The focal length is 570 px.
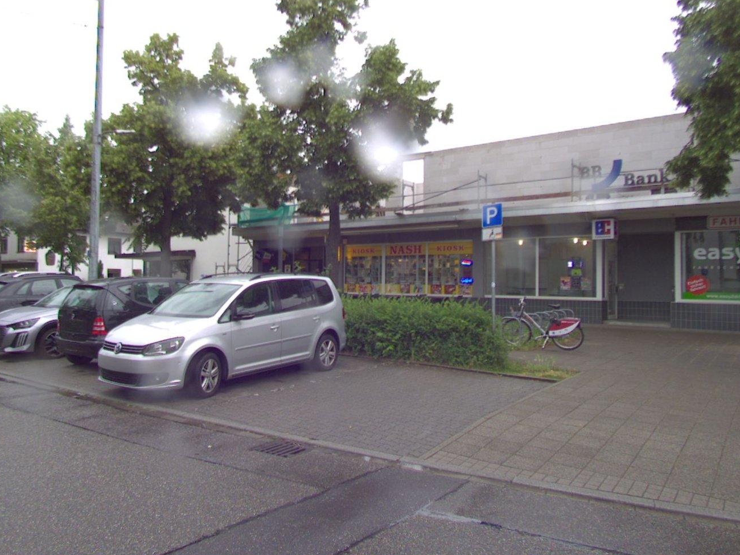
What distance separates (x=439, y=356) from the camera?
10463 millimetres

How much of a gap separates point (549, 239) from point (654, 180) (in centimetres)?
365

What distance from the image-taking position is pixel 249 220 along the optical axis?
27.0 m

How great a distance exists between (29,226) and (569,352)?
25869 millimetres

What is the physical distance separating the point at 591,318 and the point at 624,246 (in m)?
2.90

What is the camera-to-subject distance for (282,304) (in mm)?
8767

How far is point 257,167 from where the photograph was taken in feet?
52.0

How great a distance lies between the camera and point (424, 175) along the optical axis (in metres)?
22.5

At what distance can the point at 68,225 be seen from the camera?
89.9 feet

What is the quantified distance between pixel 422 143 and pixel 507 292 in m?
7.45

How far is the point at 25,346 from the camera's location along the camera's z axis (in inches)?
399

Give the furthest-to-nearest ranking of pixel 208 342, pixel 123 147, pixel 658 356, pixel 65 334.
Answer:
pixel 123 147, pixel 658 356, pixel 65 334, pixel 208 342

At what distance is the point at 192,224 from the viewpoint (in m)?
24.0

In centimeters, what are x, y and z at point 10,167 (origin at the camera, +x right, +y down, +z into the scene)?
(-2090, -623, 3088)

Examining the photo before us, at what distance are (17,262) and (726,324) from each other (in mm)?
54914

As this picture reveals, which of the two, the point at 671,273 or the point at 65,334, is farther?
the point at 671,273

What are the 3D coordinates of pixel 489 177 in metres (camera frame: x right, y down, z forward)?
(4.26, -3.51, 21.07)

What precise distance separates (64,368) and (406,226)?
14.6 meters

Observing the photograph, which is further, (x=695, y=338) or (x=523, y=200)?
(x=523, y=200)

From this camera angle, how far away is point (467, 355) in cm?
1025

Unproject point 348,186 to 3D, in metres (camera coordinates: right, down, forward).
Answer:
(-0.60, -2.40, 15.50)

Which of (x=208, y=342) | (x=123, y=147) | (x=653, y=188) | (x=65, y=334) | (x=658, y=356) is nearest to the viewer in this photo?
(x=208, y=342)

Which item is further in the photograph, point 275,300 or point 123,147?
point 123,147
